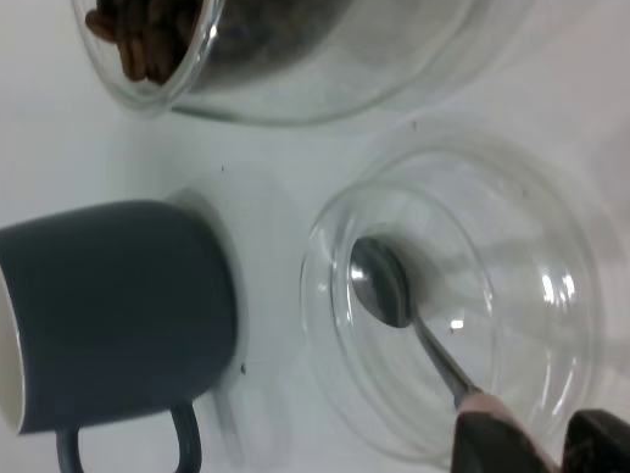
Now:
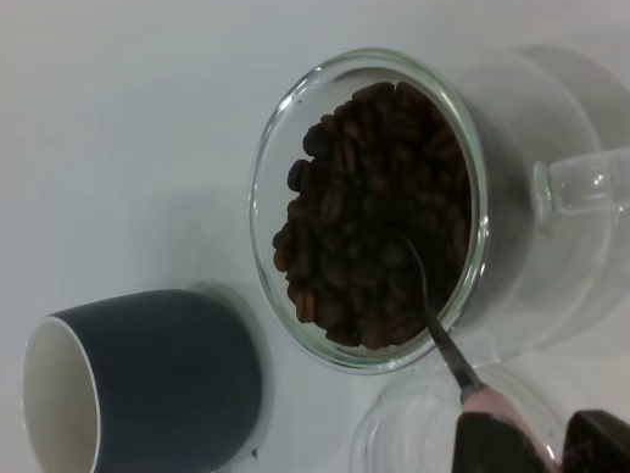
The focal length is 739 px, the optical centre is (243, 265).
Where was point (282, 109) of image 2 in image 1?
out of view
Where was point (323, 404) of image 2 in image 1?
[290, 280]
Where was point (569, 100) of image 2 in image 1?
out of view
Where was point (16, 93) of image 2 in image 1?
[10, 85]
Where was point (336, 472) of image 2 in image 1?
[317, 357]
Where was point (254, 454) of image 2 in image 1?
[242, 370]
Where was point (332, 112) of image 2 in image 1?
out of view
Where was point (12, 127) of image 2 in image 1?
[13, 120]
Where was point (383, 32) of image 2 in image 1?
out of view
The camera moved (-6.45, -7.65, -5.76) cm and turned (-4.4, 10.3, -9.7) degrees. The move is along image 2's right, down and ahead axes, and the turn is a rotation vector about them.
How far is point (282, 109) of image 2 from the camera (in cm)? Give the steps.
In image 1: out of view, so can't triangulate
Depth ~ 22.8 cm
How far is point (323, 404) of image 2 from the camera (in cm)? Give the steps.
In image 1: (290, 280)
Lens distortion: small
With the camera's turn undone = (290, 280) rotated by (4.4, -10.3, 9.7) degrees = (159, 220)
Parallax in y = 220 - 404 = -184 px
Pixels from centre = 220 - 265 = -45 px
Depth = (focal length * move down - pixels from centre * move ahead) / parallax = (739 * (-7.65) - (-45) * (-5.76)) / (-184) = (-5653.35 - 259.2) / (-184) = -5912.55 / (-184) = 32.1 cm
